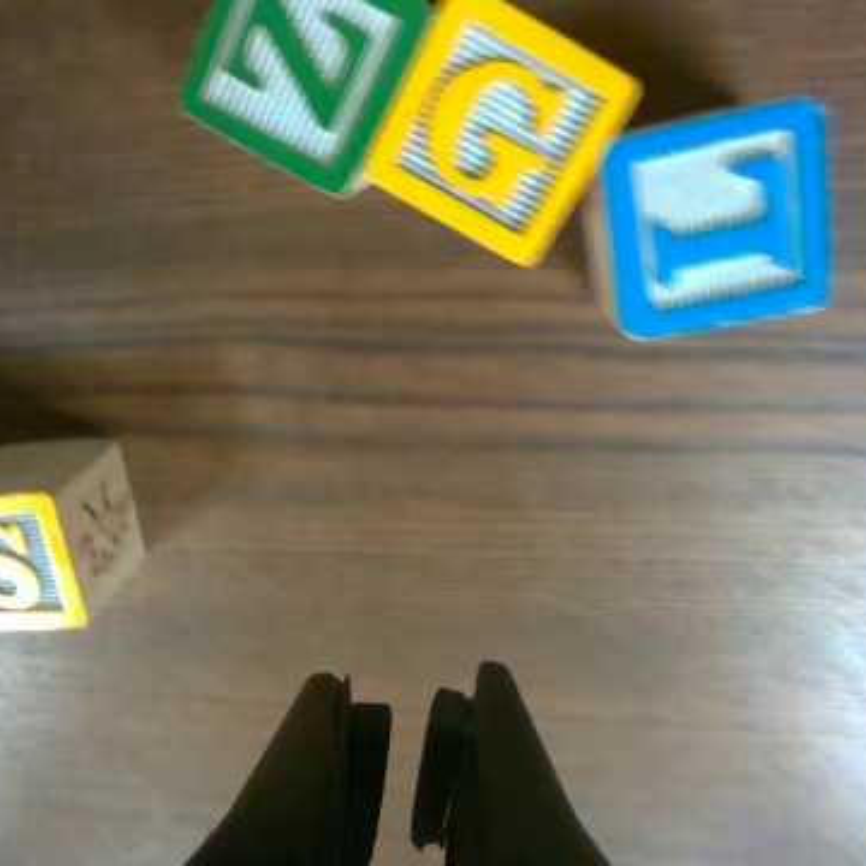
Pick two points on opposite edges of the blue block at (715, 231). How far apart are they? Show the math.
True size: about 3.0 cm
Edge pixels: (696, 119), (731, 323)
Apparent size = sqrt((731 - 696)^2 + (323 - 119)^2) = 207 px
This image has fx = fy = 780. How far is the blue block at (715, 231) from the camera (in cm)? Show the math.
Depth = focal length * true size / apparent size = 780 * 3.0 / 207 = 11.3 cm
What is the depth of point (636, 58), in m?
0.135
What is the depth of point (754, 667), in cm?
17.4
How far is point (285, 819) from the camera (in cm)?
6.0
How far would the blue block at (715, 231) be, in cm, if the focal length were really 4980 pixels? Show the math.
Depth = focal length * true size / apparent size = 4980 * 3.0 / 207 = 72.2 cm
